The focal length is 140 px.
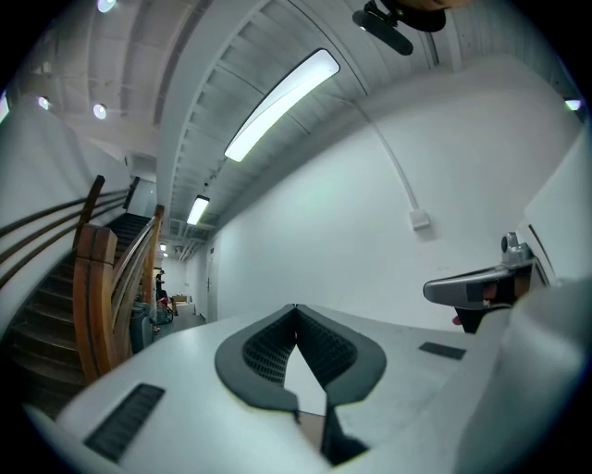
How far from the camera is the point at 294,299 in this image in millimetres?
1088

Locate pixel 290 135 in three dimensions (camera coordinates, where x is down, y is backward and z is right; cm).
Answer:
(-114.8, -139.6, -5.0)

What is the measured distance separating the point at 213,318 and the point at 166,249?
12.135 ft

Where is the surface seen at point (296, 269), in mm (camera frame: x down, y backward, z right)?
(281, -1138, 9)

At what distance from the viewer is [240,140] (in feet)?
3.382

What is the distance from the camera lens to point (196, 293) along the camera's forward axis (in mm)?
4186

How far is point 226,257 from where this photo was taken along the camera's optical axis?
7.716ft

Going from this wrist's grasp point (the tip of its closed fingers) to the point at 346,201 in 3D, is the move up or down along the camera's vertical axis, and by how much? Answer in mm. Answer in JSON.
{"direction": "up", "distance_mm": 296}

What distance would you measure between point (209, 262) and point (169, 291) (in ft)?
9.547

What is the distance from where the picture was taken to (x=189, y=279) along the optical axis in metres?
4.640

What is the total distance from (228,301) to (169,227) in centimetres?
266.9

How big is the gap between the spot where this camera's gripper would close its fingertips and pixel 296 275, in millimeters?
1052

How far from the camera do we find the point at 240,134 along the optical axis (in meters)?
0.980

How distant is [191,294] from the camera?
4.789m

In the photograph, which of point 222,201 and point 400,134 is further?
point 222,201

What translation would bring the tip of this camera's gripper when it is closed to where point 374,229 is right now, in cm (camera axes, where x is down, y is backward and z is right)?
(-9.5, -65.3, 45.8)

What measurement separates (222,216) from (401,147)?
10.868ft

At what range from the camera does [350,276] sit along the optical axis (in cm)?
81.4

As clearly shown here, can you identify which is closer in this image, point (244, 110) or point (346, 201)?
point (346, 201)

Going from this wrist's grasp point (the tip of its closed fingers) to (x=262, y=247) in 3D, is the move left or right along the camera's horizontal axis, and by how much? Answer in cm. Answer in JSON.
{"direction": "left", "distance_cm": 38.4}

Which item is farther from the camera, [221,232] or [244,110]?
[221,232]

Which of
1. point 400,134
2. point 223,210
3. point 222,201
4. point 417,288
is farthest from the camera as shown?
point 223,210

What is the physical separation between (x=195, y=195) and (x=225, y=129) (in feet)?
5.243

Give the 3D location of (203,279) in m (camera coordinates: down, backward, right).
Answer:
(1.257, -3.556, -2.689)

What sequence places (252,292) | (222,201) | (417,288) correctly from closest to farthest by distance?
(417,288)
(252,292)
(222,201)

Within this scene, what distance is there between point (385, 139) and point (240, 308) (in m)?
2.334

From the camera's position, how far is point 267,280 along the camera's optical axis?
1.376 metres
